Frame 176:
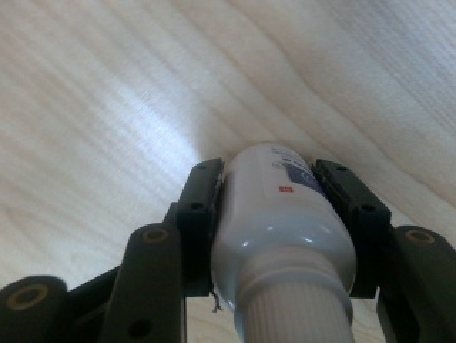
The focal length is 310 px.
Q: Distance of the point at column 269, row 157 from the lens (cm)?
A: 8.5 centimetres
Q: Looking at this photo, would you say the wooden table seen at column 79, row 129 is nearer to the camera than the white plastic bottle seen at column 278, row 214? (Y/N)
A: N
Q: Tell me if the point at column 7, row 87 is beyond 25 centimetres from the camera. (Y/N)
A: N
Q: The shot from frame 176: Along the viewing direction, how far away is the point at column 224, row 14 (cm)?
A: 9.6 centimetres
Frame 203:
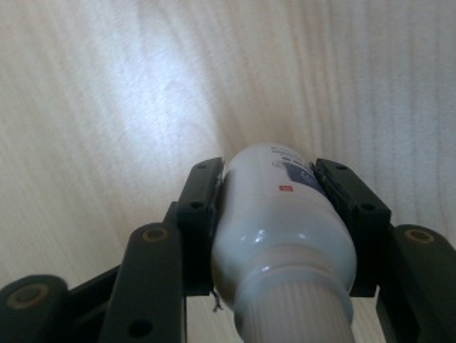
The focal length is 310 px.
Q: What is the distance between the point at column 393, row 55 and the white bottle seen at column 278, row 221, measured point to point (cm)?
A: 8.1 centimetres
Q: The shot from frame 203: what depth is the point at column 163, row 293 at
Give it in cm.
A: 5.5 centimetres
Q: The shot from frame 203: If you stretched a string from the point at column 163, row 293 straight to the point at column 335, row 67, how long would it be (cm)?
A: 9.4 centimetres
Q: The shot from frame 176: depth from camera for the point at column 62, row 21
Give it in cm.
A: 10.1 centimetres
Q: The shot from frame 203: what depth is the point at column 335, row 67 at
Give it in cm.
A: 10.9 centimetres
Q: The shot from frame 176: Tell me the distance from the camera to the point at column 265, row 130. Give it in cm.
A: 10.7 centimetres
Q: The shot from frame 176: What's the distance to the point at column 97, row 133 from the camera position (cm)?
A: 11.2 centimetres
